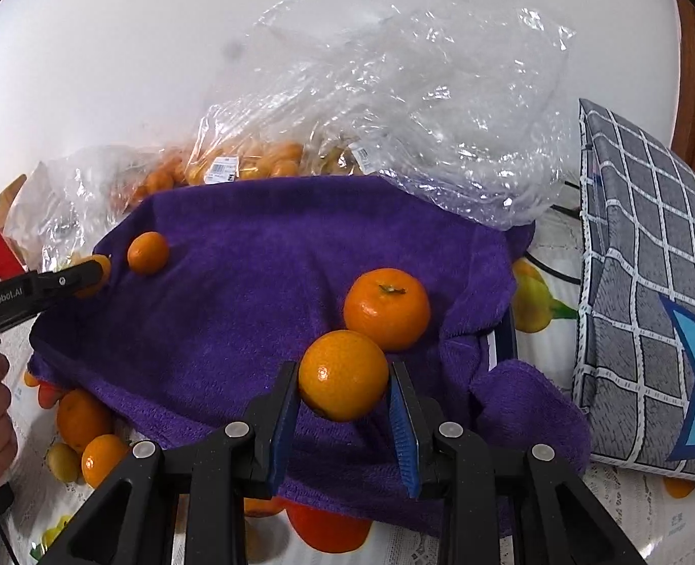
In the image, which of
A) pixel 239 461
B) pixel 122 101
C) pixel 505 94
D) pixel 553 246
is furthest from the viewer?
pixel 122 101

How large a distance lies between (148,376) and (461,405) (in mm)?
179

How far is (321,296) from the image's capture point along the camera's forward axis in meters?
0.19

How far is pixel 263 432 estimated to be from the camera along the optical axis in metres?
0.07

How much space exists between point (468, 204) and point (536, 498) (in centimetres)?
17.3

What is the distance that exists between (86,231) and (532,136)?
1.553 feet

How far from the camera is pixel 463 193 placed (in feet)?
0.63

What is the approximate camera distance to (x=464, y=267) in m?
0.18

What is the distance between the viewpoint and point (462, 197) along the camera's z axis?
0.19m

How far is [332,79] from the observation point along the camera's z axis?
286mm

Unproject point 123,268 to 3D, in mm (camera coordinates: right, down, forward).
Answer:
(-212, -15, 240)

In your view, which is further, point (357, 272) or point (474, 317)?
point (357, 272)

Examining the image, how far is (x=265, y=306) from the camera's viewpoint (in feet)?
0.63

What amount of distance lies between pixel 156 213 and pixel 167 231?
0.03 m

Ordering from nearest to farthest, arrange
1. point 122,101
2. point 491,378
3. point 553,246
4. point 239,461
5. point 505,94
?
point 239,461
point 491,378
point 505,94
point 553,246
point 122,101

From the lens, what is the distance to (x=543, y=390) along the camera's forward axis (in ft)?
0.32

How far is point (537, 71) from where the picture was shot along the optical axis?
0.465ft

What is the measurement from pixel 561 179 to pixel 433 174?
0.10 metres

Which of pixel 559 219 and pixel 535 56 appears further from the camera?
pixel 559 219

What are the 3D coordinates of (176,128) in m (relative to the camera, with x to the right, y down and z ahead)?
(-0.276, -0.254, 0.408)

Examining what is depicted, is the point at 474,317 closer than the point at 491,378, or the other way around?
the point at 491,378

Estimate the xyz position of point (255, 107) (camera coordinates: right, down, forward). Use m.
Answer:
(-0.109, -0.210, 0.320)

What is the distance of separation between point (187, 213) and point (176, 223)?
1.6 centimetres
